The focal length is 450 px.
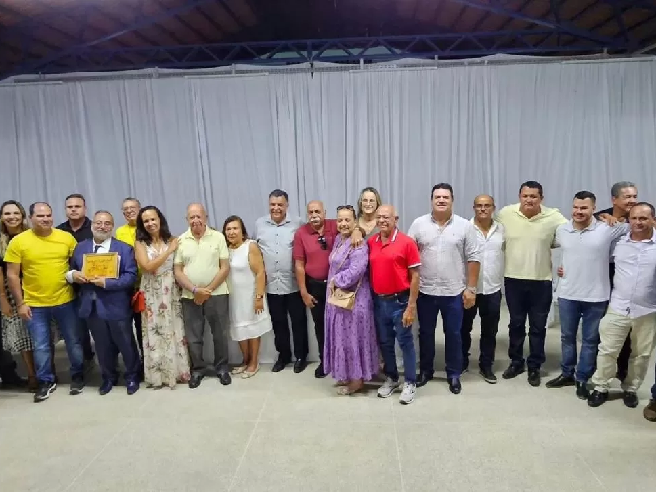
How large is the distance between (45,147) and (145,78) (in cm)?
162

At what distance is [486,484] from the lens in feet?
7.01

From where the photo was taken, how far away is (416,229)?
9.87ft

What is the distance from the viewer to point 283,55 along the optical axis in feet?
23.8

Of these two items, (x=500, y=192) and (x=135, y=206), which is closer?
(x=135, y=206)

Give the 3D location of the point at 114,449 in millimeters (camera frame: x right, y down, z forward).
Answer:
(-1208, 1150, 2523)

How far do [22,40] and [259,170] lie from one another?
3.18 m

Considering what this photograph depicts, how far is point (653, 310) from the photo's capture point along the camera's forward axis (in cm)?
260

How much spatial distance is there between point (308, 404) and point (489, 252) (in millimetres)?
1596

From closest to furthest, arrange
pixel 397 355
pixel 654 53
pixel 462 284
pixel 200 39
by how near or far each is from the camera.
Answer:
1. pixel 462 284
2. pixel 397 355
3. pixel 654 53
4. pixel 200 39

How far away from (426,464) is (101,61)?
6.43m

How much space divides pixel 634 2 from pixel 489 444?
4.96m

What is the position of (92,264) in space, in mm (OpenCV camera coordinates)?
(-1582, 127, 2990)

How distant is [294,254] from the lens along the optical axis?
10.7 ft

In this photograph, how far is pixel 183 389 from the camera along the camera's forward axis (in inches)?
127

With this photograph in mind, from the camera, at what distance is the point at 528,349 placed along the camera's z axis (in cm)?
380

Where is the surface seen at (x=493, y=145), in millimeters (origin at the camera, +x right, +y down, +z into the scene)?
(2060, -1258, 5581)

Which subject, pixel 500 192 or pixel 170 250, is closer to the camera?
pixel 170 250

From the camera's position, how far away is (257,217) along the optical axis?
596cm

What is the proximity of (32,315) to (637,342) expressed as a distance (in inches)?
155

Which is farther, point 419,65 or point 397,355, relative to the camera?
point 419,65

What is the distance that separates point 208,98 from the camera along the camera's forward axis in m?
5.67

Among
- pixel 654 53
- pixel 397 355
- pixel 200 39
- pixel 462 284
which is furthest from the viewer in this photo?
pixel 200 39
